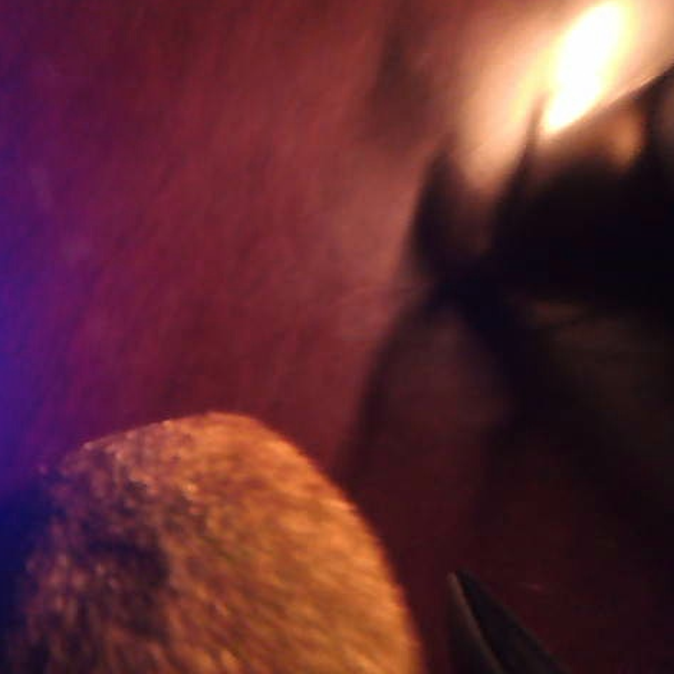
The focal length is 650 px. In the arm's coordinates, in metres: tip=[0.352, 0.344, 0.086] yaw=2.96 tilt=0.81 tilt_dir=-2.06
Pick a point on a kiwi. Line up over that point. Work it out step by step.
Kiwi: at (207, 552)
Going straight down, the gripper lands at: (197, 581)
Offset right in the picture ≈ 0.002 m
Offset up in the picture ≈ 0.003 m
Picture right, in the arm's axes = (cos(yaw), sin(yaw)) = (cos(2.96), sin(2.96)) = (-0.984, 0.181)
Picture up, in the arm's axes = (-sin(yaw), cos(yaw)) = (-0.181, -0.984)
Move = offset right × picture right + offset up × picture up = 0.002 × (-0.984, 0.181) + 0.003 × (-0.181, -0.984) = (-0.003, -0.003) m
New position = tip + move = (0.352, 0.344) + (-0.003, -0.003) = (0.349, 0.341) m
Length of the move = √((-0.003)² + (-0.003)²) = 0.004 m
Lined up before moving (within 0.02 m)? 0.004 < 0.02, so yes
